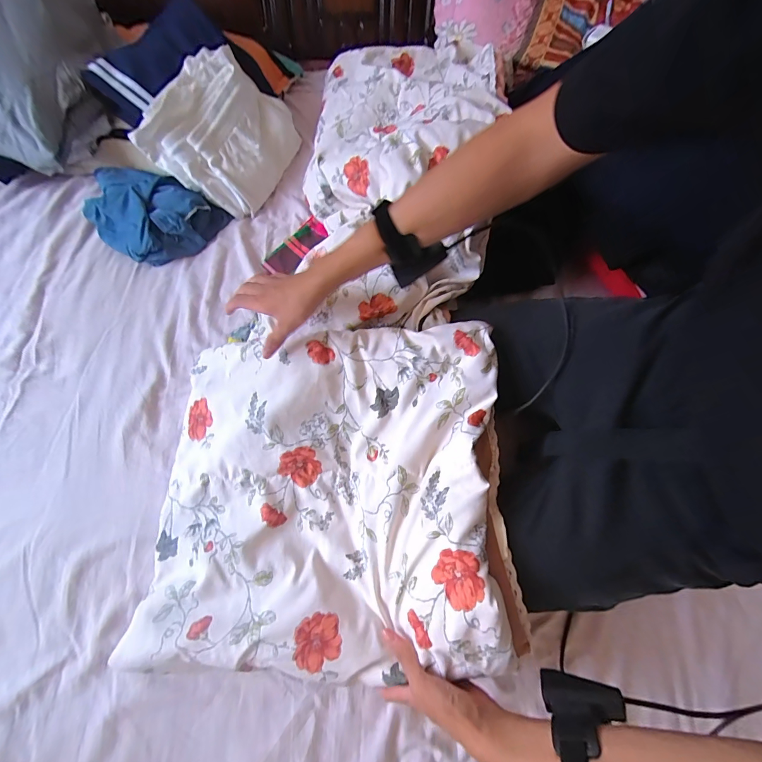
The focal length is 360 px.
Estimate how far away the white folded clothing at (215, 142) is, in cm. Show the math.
Edges: (162, 89), (279, 183)
Physical span ≈ 28.0 cm
Span in the image = sqrt((279 - 162)^2 + (183 - 89)^2) = 150 px
Distance = focal length * physical span / span in the image = 360 * 28.0 / 150 = 67.2 cm
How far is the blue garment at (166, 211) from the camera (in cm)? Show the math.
Edges: (95, 171), (216, 236)
Physical span ≈ 25.1 cm
Span in the image = sqrt((216 - 95)^2 + (236 - 171)^2) = 137 px
Distance = focal length * physical span / span in the image = 360 * 25.1 / 137 = 66.0 cm
